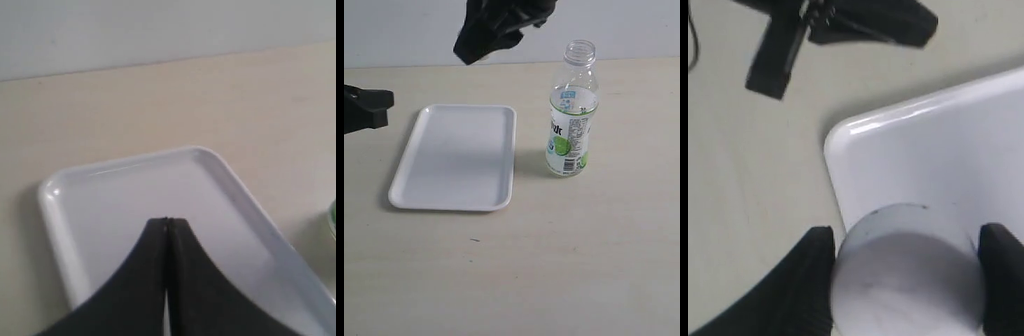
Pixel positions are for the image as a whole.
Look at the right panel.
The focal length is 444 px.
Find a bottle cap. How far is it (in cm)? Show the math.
Position in the image: (906, 296)
Endpoints: (832, 286), (983, 286)
Span in the image = 983 - 832 = 151 px
True span: about 3.4 cm
Depth = focal length * true span / span in the image = 444 * 3.4 / 151 = 10.0 cm
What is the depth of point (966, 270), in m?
0.099
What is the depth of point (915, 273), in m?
0.093
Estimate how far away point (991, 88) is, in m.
0.417
